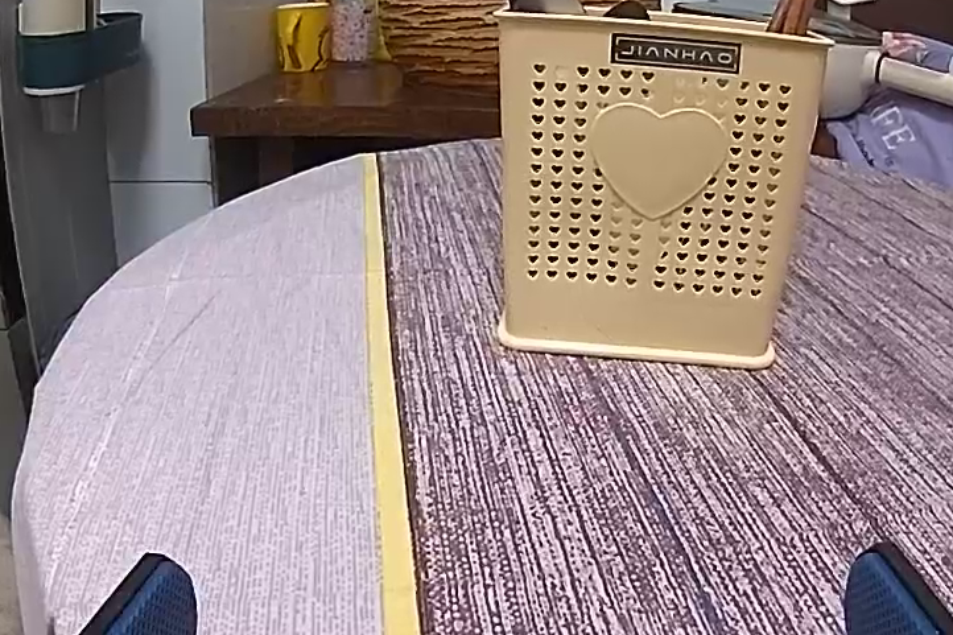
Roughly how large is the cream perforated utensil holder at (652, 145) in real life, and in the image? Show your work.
True size ≈ 13.1 cm
Edge pixels: (504, 173), (801, 198)
Size in pixels = √((801 - 504)² + (198 - 173)²) = 298 px
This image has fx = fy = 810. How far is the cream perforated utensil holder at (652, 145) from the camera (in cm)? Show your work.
Distance = focal length × true size / size in pixels = 810 × 13.1 / 298 = 35.6 cm
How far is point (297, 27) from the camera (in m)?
1.152
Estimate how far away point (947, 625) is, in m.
0.085
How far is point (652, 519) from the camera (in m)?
0.273
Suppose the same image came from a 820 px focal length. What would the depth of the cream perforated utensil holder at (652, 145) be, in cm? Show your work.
Distance = focal length × true size / size in pixels = 820 × 13.1 / 298 = 36.0 cm
